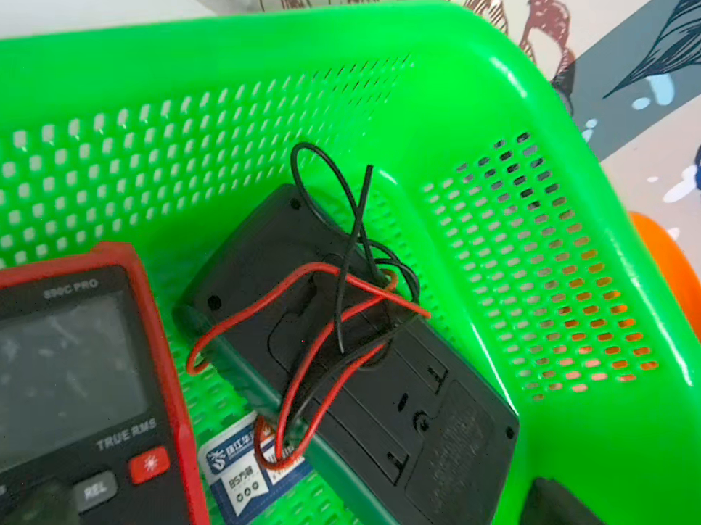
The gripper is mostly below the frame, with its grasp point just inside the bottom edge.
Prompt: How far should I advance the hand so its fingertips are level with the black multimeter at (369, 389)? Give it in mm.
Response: 95

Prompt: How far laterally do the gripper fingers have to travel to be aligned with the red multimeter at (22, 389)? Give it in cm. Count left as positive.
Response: 7.8

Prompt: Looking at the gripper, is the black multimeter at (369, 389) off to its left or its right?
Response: right

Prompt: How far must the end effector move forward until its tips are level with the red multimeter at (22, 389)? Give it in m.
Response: 0.041

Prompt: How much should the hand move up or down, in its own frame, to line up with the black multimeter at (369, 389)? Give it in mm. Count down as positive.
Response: 65

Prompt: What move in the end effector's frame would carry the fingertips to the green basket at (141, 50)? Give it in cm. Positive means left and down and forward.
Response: (4.7, -6.6, 8.7)

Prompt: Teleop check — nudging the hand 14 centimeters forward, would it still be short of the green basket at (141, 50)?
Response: no

